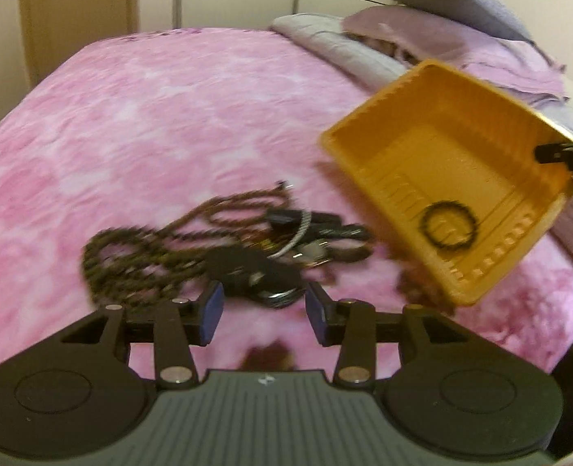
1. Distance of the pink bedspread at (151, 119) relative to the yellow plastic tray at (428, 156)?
Approximately 0.415 meters
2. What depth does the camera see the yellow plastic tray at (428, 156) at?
Approximately 0.353 meters
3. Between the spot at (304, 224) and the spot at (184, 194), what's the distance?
Approximately 0.131 meters
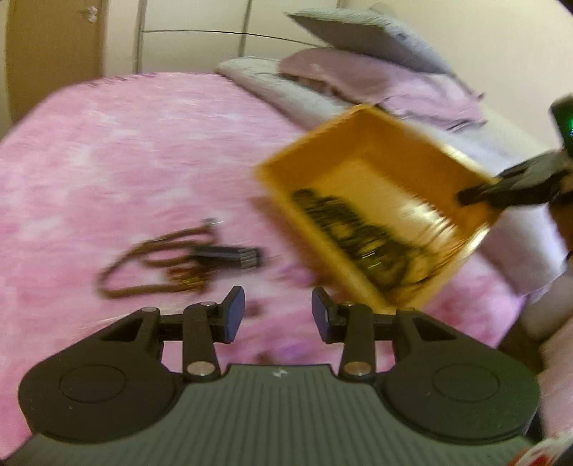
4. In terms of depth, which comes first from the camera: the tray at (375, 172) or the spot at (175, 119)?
The tray at (375, 172)
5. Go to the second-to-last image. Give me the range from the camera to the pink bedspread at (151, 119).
Approximately 0.428 meters
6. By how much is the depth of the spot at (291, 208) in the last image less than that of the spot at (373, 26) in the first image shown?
0.348 meters
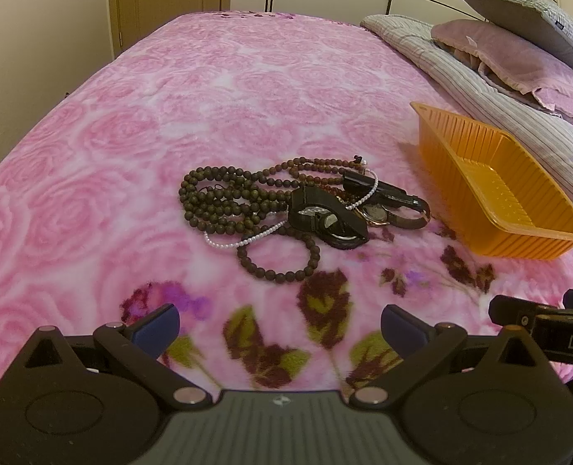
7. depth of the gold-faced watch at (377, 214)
Approximately 0.302 meters
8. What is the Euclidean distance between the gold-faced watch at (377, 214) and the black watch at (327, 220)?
Approximately 0.067 meters
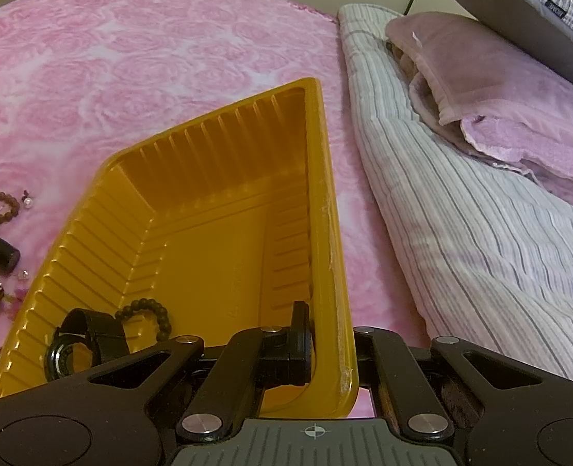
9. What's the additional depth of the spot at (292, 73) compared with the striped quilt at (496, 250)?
Approximately 0.417 meters
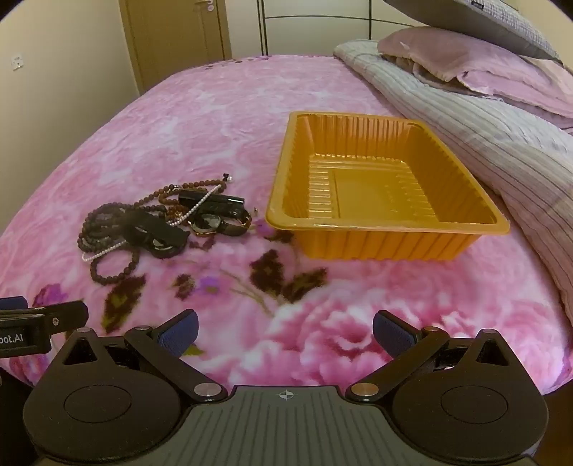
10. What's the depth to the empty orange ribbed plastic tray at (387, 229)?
Approximately 0.188 meters
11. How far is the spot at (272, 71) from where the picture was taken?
Approximately 0.869 meters
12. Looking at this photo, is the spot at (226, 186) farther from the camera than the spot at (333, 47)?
Nope
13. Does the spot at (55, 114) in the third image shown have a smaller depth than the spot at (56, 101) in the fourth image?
Yep
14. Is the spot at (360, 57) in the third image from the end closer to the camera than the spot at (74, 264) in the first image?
Nope
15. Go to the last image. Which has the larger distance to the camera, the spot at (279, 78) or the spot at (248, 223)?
The spot at (279, 78)
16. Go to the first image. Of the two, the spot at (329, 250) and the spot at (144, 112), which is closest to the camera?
The spot at (329, 250)
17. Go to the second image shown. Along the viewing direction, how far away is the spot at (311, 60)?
Approximately 0.695 meters
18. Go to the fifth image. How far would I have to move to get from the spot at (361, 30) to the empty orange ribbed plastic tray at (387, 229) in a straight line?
Approximately 2.349 meters
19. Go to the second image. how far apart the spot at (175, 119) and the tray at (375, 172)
Approximately 0.503 meters
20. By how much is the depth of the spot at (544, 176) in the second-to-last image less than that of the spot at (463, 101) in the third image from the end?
0.147 meters
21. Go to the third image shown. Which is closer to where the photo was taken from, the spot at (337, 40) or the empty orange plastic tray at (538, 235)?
The empty orange plastic tray at (538, 235)
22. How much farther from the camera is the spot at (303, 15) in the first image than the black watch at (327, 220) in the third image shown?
0.758 meters
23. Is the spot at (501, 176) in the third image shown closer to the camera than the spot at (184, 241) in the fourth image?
Nope
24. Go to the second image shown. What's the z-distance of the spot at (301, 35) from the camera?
Approximately 2.042 meters
